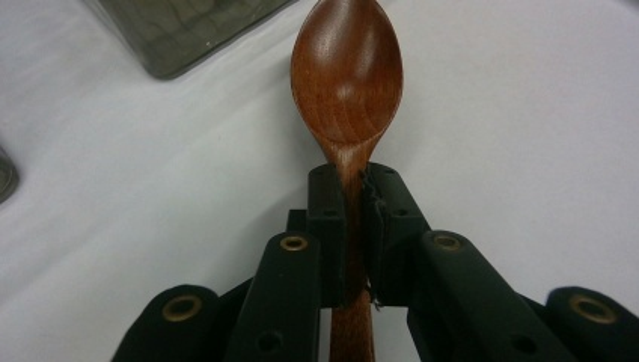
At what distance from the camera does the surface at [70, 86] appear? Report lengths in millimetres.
153 mm
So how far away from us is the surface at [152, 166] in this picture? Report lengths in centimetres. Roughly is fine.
14 cm
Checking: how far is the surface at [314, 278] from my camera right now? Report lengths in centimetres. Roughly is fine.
6 cm
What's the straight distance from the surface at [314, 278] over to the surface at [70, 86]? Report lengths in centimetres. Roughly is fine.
16 cm
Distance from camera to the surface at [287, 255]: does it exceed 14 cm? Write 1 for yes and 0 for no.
0
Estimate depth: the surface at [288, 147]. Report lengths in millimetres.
142 mm
